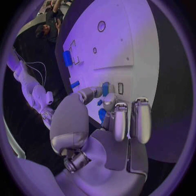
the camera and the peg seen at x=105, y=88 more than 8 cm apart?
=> Yes.
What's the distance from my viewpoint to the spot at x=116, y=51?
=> About 9.2 cm.
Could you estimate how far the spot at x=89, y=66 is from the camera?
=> About 16.2 cm.
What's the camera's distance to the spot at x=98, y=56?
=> About 12.3 cm.
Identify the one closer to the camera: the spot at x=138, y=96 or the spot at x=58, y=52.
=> The spot at x=138, y=96.
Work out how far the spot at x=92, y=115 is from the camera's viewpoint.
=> About 32.0 cm.
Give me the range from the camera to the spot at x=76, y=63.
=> About 17.1 cm.
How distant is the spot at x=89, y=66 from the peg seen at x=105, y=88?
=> About 8.3 cm.
